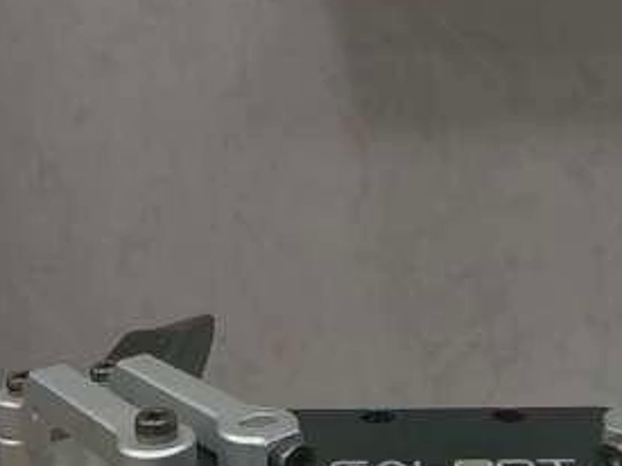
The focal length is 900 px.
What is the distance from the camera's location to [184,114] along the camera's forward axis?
59.3 centimetres

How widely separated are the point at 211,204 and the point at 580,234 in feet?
0.79

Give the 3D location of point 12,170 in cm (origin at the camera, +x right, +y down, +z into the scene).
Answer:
(-21.1, -4.6, 64.5)

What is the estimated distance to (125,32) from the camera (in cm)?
59.1

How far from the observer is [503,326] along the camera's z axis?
561 mm

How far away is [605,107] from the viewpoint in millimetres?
507

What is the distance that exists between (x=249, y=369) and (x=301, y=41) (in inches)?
8.95

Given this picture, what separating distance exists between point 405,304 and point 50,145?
0.27 meters

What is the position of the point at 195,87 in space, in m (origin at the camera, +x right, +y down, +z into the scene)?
(-0.075, -0.097, 0.585)

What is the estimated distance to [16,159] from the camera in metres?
0.64

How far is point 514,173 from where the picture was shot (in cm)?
53.4

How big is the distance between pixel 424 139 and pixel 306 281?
126mm

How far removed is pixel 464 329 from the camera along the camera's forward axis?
1.869 ft

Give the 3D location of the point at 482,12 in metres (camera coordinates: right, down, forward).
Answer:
(0.103, -0.132, 0.515)

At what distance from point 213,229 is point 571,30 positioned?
0.878 feet

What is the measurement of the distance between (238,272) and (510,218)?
0.19 meters

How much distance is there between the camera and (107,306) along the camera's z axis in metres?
0.65

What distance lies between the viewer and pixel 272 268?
601 millimetres
